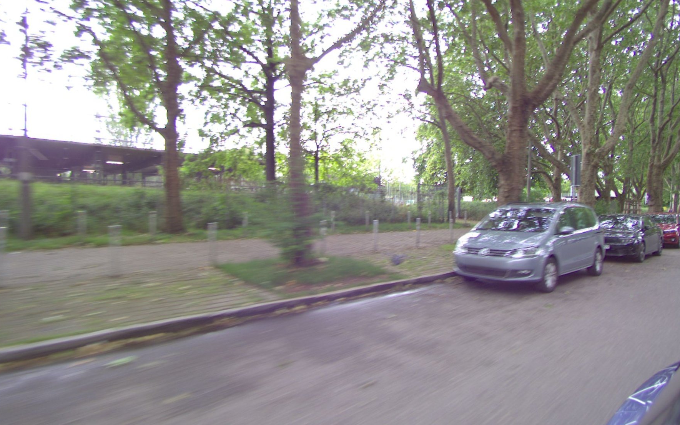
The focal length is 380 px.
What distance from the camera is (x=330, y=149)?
1273 inches

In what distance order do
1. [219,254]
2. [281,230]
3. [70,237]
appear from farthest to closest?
[70,237] → [219,254] → [281,230]

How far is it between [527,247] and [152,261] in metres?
7.59

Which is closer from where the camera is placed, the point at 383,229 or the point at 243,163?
the point at 383,229

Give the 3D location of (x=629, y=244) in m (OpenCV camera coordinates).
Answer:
(8.54, 0.92, 11.40)

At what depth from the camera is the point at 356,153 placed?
31.4 m

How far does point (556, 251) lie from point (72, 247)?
11.3 m

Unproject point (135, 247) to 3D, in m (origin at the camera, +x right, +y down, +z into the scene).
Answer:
(-5.40, 0.89, 9.99)

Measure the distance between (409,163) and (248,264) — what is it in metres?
57.5

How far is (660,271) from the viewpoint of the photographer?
9410 millimetres

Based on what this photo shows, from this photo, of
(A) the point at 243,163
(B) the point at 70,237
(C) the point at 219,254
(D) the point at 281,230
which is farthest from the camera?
(A) the point at 243,163

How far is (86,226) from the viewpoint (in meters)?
12.1

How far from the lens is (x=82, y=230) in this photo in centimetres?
992

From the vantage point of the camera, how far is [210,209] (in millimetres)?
14639

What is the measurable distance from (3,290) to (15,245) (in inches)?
181

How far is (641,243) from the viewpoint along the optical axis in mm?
11307

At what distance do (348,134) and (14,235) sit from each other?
984 inches

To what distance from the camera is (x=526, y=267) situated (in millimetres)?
6878

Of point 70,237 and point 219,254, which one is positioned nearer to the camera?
point 219,254

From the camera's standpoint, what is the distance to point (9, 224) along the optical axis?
11000 mm

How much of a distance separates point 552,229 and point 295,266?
5035mm

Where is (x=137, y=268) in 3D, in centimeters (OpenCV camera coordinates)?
(-399, 106, 745)

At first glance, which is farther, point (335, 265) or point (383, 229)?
point (383, 229)
